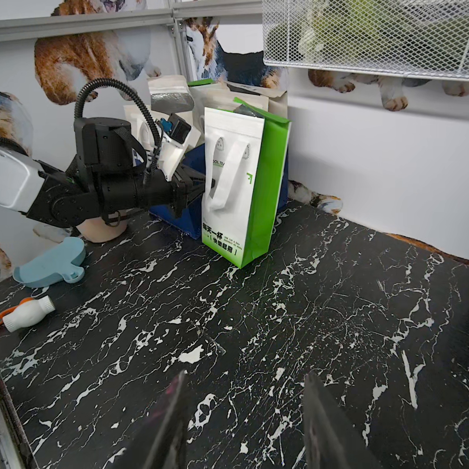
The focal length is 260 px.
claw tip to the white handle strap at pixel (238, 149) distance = 38 cm
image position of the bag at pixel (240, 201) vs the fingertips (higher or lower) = higher
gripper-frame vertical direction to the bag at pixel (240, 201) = down
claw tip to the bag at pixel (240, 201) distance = 39 cm
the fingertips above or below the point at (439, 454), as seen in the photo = above
